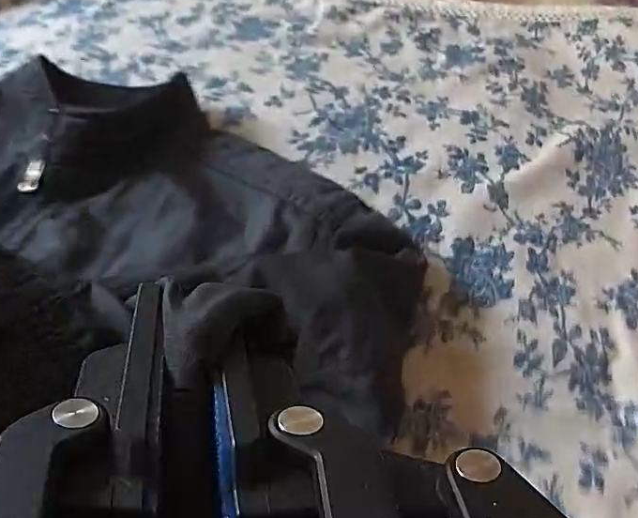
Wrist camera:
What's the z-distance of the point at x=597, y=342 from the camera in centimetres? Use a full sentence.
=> Relative to the camera, the point at x=597, y=342 sits at a depth of 32.4 cm.
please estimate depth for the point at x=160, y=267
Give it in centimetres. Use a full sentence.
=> The distance from the camera to the point at x=160, y=267 is 30.7 cm.
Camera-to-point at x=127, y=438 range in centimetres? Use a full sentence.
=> From where the picture was taken, the point at x=127, y=438 is about 7.4 cm away.
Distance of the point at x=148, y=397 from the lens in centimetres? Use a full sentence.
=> The distance between the camera and the point at x=148, y=397 comes out to 8.2 cm.
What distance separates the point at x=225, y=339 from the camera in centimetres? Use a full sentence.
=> The point at x=225, y=339 lies at roughly 10.0 cm from the camera.
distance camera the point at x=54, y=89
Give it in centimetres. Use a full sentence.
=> From where the picture was taken, the point at x=54, y=89 is about 41.4 cm away.
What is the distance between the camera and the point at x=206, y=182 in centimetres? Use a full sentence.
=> By my estimate, the point at x=206, y=182 is 36.6 cm from the camera.
